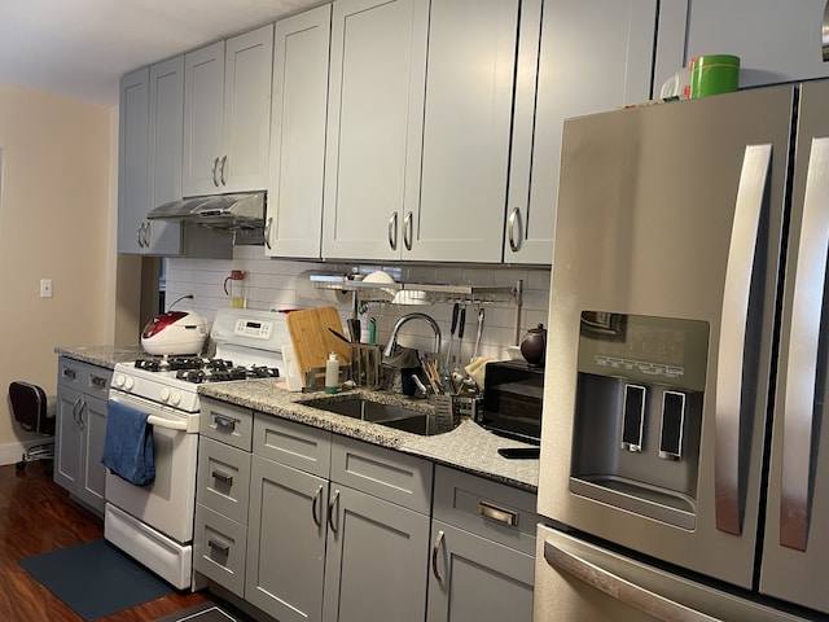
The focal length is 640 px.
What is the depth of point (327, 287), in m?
3.199
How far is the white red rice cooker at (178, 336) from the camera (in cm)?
338.1
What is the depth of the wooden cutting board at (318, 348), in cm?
271.3
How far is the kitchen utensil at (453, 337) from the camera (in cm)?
256.8
